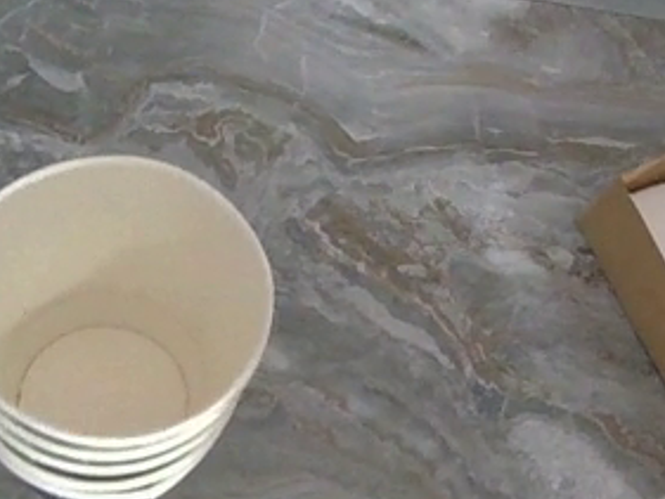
the spot at 39,126/the spot at 353,34 closer to camera	the spot at 39,126
distance from camera to the spot at 453,79	57.3 cm
3D dist the spot at 628,157 to the spot at 39,126	34.7 cm
Euclidean distance the spot at 453,79 to the spot at 353,34	6.6 cm
the spot at 618,183 ↔ the spot at 308,185 distance	17.0 cm
